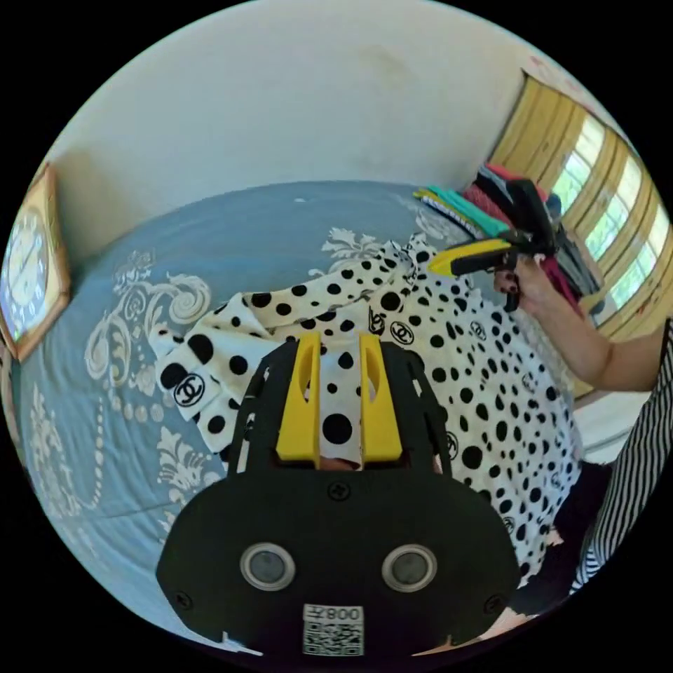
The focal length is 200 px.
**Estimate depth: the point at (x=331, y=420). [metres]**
The camera is 0.155 metres from the point at (x=331, y=420).

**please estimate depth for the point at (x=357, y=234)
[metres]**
Looks like 0.300 metres.

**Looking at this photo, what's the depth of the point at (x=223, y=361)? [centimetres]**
It's roughly 14.2 centimetres from the lens.

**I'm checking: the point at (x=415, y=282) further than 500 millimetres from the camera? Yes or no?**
no

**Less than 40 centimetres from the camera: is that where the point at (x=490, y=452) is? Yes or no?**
yes

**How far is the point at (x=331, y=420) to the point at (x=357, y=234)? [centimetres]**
~28.6 centimetres

